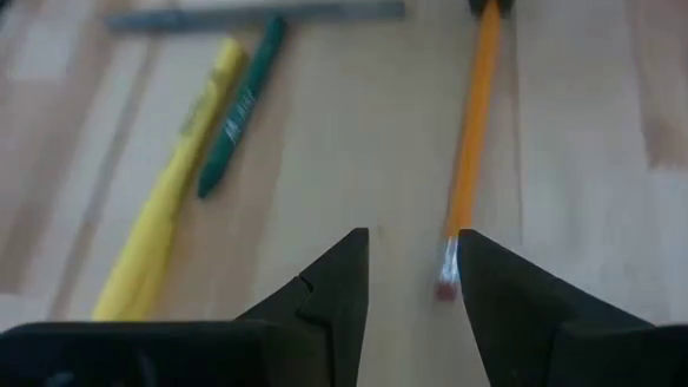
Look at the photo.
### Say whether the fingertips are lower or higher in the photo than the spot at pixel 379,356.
higher

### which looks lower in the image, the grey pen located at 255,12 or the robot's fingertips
the robot's fingertips

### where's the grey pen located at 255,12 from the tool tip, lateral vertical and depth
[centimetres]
left 7.0 / up 6.6 / forward 10.4

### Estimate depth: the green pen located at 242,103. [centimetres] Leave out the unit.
16.3

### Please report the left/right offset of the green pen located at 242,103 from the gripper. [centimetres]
left 6.9

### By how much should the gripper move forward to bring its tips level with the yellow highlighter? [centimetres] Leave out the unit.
4.5

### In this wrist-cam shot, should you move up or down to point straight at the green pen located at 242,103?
up

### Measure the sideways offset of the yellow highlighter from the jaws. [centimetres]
left 9.1

